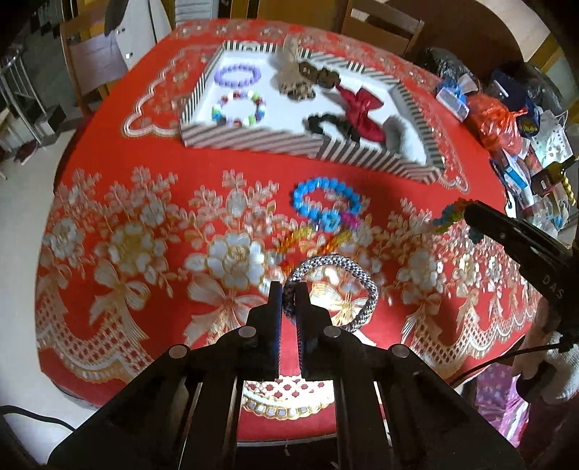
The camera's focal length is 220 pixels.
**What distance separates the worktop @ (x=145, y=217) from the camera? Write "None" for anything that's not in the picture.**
181 mm

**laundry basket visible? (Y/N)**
N

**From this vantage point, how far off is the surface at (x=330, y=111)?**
273 mm

